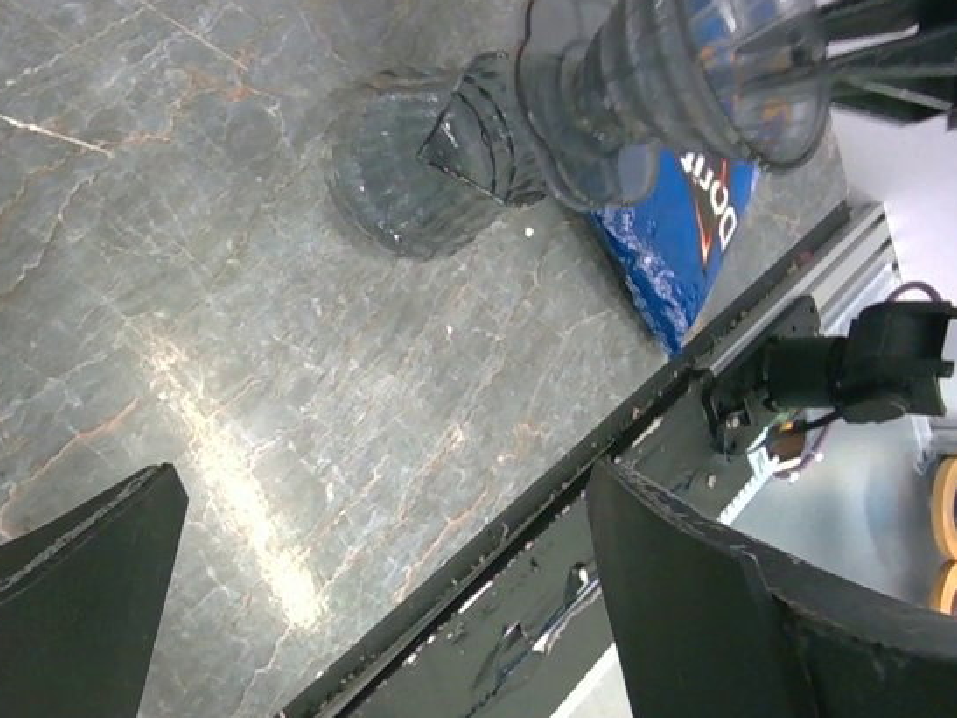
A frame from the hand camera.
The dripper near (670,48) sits 245 mm from the camera.
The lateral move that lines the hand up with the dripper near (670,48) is 93 mm right.
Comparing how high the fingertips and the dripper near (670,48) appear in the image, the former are lower.
